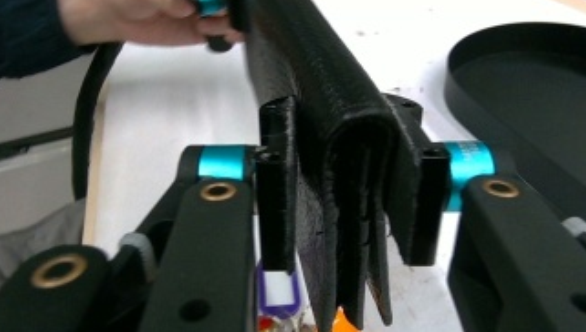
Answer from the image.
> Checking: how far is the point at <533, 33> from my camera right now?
347 mm.
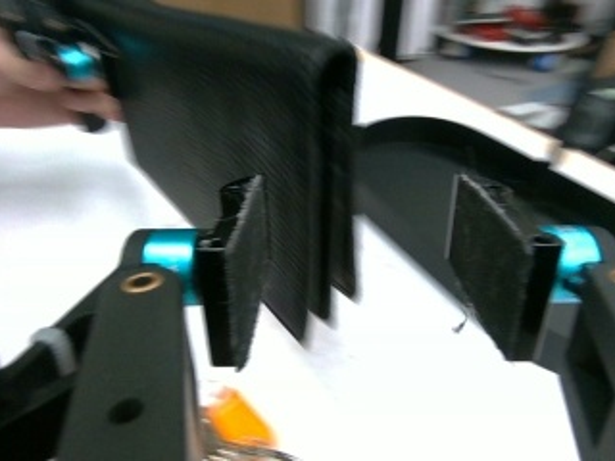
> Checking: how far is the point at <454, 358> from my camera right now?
236 mm.
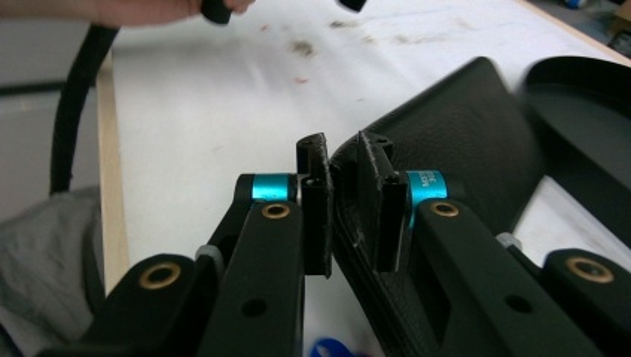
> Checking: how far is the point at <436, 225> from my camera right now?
71 mm.
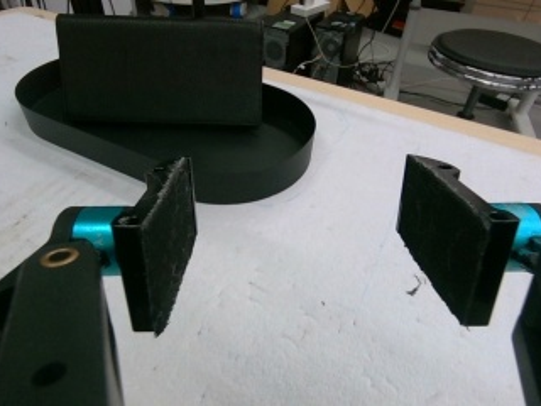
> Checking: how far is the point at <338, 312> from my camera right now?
213 mm.
